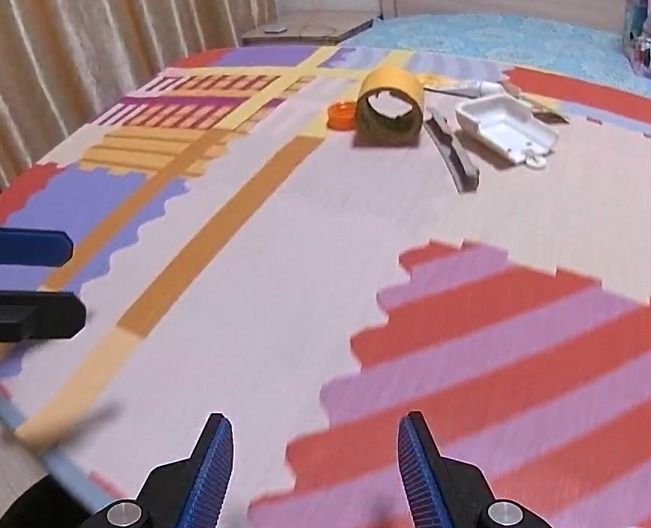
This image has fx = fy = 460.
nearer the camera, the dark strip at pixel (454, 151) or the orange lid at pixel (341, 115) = The dark strip
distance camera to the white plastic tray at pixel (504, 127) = 25.5 cm
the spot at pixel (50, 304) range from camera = 15.1 cm
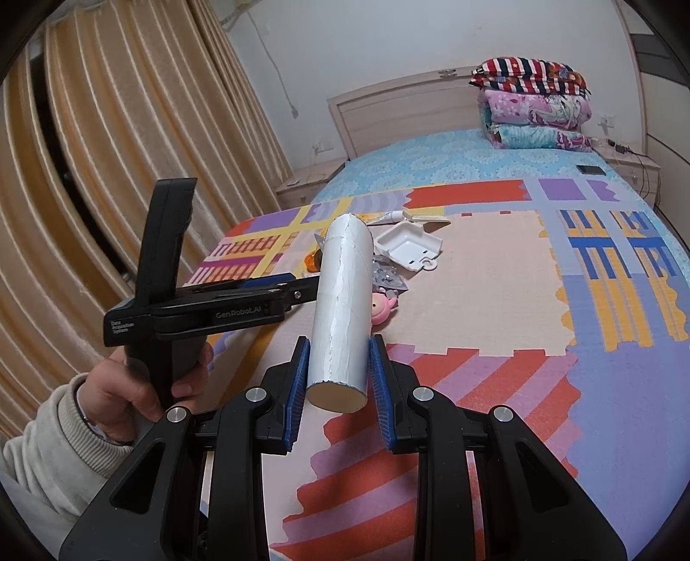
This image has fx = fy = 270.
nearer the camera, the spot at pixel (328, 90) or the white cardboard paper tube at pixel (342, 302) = The white cardboard paper tube at pixel (342, 302)
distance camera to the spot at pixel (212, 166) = 122.8 cm
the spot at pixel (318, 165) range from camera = 163.8 cm
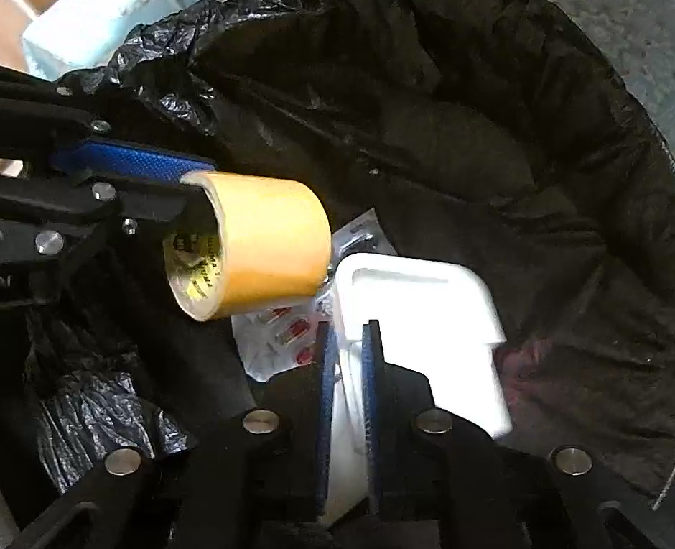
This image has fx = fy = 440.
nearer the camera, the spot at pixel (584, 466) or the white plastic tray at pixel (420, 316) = The spot at pixel (584, 466)
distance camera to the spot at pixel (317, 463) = 7.3 cm
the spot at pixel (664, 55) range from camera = 20.9 cm
